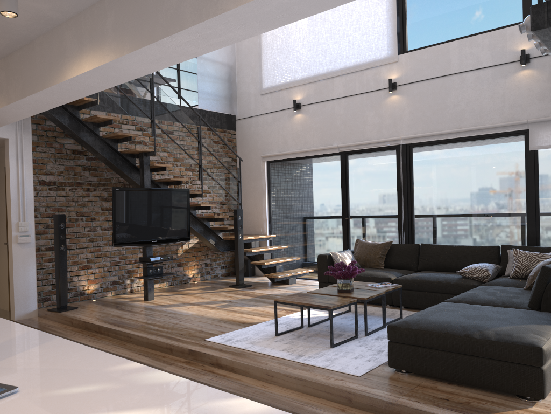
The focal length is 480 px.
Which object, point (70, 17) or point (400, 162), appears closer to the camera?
point (70, 17)

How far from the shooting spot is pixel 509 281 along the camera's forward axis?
4.85 metres

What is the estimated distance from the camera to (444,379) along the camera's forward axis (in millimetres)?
3139

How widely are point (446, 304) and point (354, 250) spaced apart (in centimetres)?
271

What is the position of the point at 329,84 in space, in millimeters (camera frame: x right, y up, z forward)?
(849, 2028, 7489)

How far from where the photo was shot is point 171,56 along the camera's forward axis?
3.19 meters

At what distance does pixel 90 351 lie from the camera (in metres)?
1.67

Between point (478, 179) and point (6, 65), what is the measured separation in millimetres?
5466

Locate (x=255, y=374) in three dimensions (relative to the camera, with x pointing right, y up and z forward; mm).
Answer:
(-153, -1212, 3619)

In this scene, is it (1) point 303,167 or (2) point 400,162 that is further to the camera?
(1) point 303,167

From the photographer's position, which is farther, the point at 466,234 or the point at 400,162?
the point at 400,162

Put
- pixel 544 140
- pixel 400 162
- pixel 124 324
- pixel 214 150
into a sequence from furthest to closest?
pixel 214 150 → pixel 400 162 → pixel 544 140 → pixel 124 324

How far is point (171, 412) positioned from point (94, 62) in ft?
9.55

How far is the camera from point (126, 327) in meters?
4.98

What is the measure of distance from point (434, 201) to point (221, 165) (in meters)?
3.14

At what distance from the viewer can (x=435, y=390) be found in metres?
3.04

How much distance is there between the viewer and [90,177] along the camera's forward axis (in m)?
6.69

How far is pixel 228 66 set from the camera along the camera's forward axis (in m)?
8.68

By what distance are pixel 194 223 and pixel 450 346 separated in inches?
199

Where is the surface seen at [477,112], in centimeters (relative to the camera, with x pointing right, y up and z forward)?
(256, 128, 604)

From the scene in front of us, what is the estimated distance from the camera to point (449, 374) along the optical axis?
3108 millimetres

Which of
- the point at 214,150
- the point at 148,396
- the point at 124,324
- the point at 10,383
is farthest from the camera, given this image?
the point at 214,150

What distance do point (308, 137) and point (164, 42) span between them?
5.02 meters
